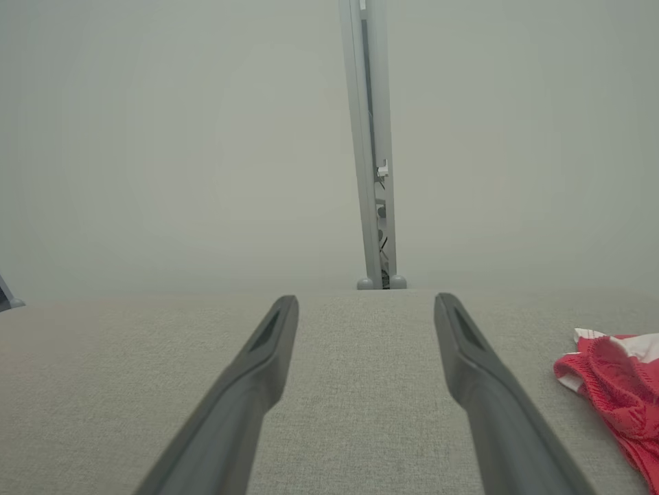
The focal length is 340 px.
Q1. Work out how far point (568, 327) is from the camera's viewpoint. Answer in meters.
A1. 0.338

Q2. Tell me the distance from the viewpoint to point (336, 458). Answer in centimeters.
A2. 23.2

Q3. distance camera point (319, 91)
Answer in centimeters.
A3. 66.0

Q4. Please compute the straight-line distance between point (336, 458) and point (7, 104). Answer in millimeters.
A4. 967

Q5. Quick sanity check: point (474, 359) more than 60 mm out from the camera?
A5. yes

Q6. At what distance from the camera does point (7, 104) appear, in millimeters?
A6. 760

